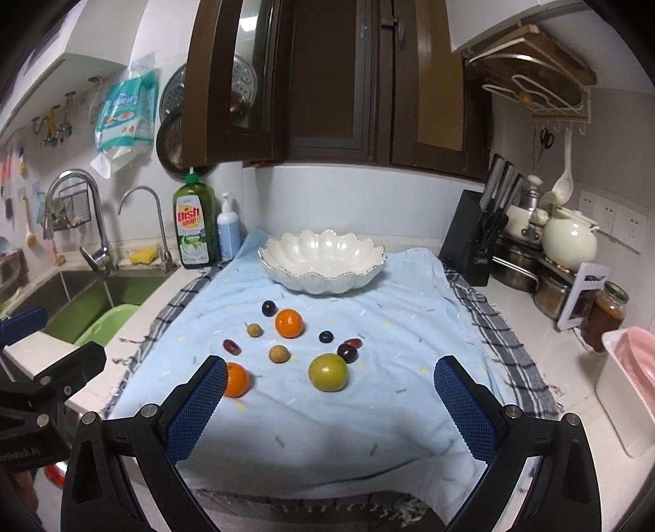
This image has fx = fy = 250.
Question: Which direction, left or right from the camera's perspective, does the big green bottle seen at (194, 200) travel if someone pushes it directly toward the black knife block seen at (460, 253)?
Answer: Right

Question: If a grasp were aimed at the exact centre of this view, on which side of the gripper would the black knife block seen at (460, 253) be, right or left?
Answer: Right

